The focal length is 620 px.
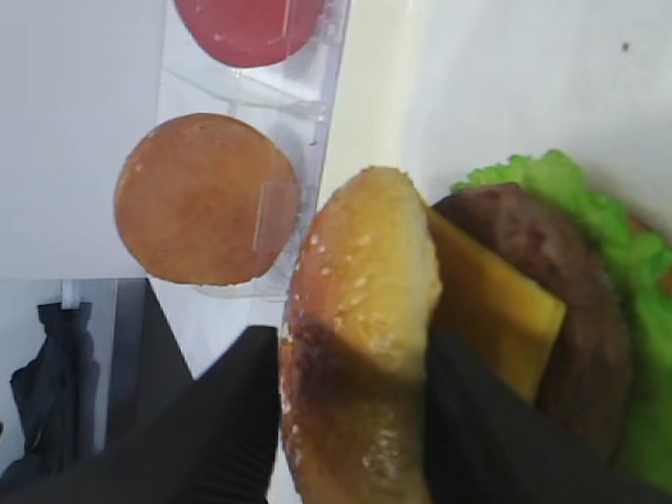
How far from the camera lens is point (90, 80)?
0.70 m

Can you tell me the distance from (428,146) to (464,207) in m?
0.09

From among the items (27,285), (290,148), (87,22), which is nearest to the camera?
(290,148)

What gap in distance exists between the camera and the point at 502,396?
0.09m

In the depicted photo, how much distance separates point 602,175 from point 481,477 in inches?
4.82

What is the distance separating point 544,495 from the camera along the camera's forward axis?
0.213 feet

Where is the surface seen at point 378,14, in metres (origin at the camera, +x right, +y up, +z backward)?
(0.018, 0.098, -0.256)

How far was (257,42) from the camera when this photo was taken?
0.32 meters

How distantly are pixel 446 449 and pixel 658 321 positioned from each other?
0.06m

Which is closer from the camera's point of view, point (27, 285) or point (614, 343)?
point (614, 343)

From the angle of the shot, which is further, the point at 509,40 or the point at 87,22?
the point at 87,22

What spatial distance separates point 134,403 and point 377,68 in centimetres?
74.7

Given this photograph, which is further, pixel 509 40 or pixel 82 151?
pixel 82 151

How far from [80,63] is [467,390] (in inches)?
27.95

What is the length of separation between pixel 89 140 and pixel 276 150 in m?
0.47

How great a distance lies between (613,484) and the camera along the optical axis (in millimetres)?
68

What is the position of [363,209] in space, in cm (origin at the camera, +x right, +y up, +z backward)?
(0.6, 0.9, -12.6)

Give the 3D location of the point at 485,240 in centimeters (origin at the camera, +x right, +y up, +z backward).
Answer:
(3.6, 0.3, -15.1)

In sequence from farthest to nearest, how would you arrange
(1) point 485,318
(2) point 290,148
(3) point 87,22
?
(3) point 87,22
(2) point 290,148
(1) point 485,318

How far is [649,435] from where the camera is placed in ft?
0.44

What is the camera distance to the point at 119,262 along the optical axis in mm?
791

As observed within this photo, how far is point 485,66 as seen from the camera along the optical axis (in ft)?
0.71

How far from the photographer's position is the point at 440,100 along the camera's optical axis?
0.24 meters
